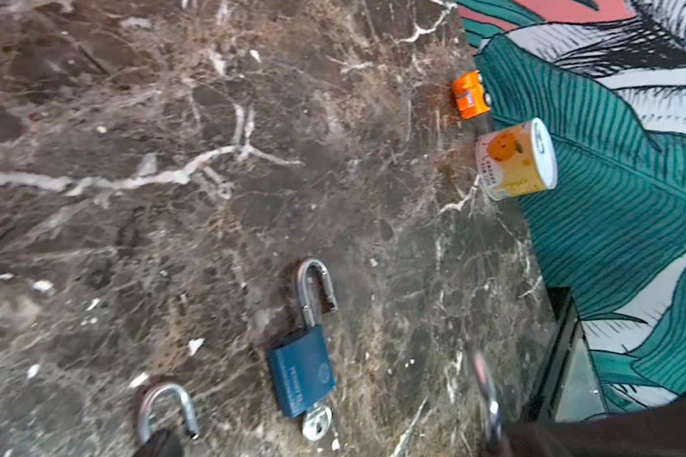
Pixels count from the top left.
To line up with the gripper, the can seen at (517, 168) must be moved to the left in this image.
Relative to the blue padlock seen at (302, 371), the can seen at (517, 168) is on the right in the image.
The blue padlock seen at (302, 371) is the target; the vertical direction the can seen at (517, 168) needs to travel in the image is down.
